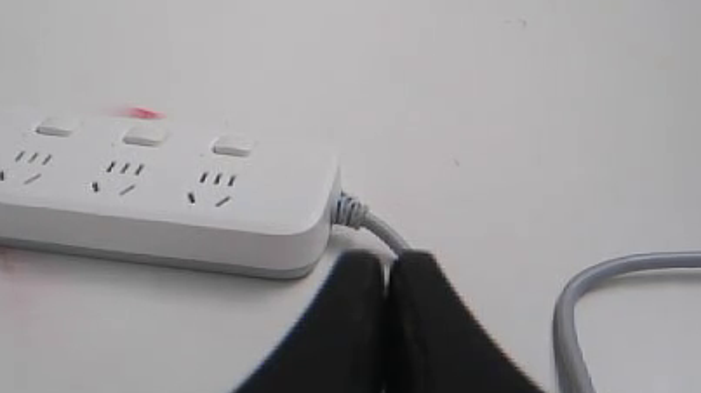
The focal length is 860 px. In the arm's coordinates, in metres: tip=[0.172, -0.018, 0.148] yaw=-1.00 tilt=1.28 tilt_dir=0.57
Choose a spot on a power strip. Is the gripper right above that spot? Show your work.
Power strip: at (82, 179)
Spot straight below the gripper: below the picture
Offset right in the picture ≈ -0.126 m
Offset up in the picture ≈ 0.213 m
Picture right, in the arm's axes = (cos(yaw), sin(yaw)) = (cos(-1.00), sin(-1.00)) = (0.540, -0.841)
Picture up, in the arm's axes = (-sin(yaw), cos(yaw)) = (0.841, 0.540)
Move = offset right · picture right + offset up · picture up = -0.126 · (0.540, -0.841) + 0.213 · (0.841, 0.540) = (0.111, 0.221) m
Goal = tip + move = (0.172, -0.018) + (0.111, 0.221) = (0.283, 0.203) m
Length of the move = √(0.111² + 0.221²) = 0.247 m
Lined up (within 0.02 m)? 0.247 ≥ 0.02, so no
